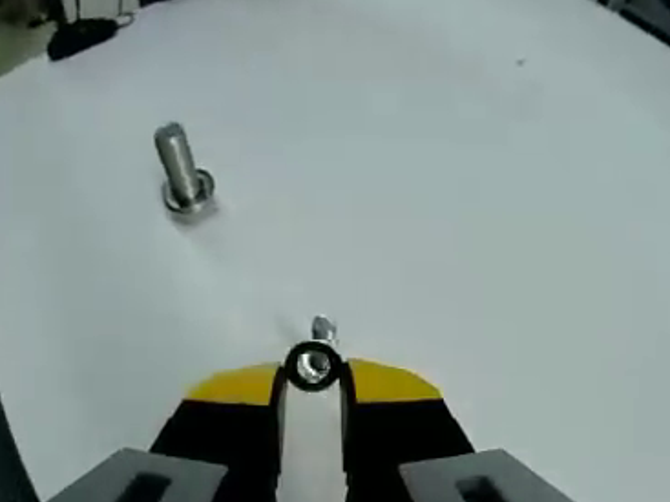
> Along the viewing direction, how far away is pixel (75, 110) in cm?
31.5 cm.
> Which is closer to where the photo was taken from, pixel (154, 20) or pixel (575, 135)?
Pixel (575, 135).
> Determine whether pixel (156, 428) or pixel (524, 245) is closer to the camera.
Pixel (156, 428).
